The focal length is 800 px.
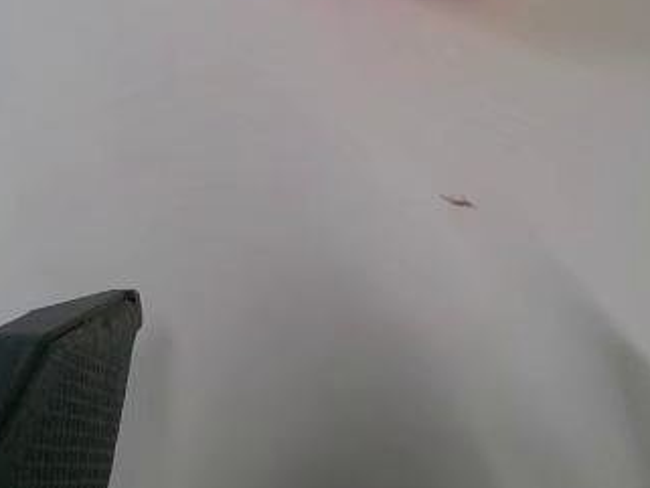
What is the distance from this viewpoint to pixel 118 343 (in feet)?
0.322

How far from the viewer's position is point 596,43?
19.1 cm

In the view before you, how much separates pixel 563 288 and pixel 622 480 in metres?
0.035

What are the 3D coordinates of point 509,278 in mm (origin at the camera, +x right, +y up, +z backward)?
(32, -6, -137)

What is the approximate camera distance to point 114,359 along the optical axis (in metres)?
0.097

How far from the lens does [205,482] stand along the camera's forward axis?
0.108 metres

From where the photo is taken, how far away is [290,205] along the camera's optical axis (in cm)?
14.6

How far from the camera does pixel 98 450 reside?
88 mm

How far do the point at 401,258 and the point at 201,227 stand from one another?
0.035 metres

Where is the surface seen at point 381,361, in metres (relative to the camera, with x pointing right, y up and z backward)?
(0.009, -0.019, -0.125)

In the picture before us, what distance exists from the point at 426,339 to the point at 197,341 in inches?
1.43

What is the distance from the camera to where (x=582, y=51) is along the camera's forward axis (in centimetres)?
18.9

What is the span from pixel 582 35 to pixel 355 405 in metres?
0.120

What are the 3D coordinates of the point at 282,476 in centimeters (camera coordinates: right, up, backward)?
(-0.6, -3.3, -11.1)

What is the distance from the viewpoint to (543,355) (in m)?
0.127

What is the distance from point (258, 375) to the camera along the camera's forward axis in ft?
0.398

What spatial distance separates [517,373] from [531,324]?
0.40 inches

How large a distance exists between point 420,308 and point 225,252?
3.4cm
